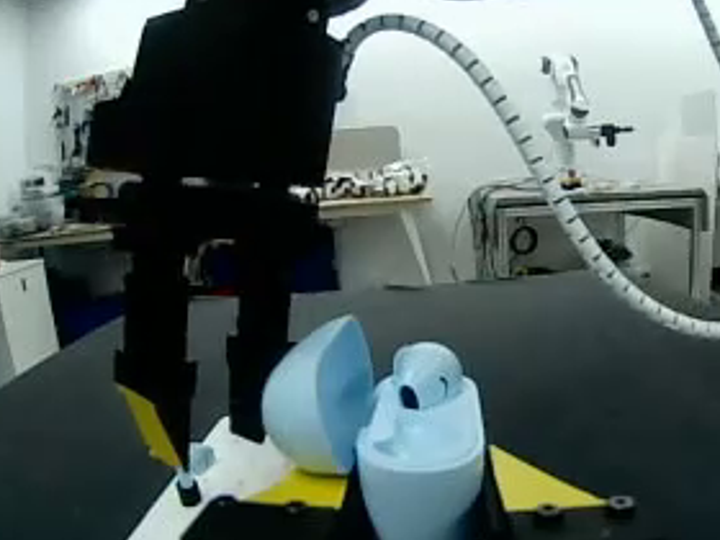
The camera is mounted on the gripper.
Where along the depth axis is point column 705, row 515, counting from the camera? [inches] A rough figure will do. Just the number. 7
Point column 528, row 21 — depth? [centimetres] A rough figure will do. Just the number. 279
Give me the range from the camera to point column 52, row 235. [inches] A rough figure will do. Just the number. 107
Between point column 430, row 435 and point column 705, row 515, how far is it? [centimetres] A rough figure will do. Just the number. 18
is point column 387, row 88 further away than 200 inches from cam No
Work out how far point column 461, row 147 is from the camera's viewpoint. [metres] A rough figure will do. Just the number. 2.96
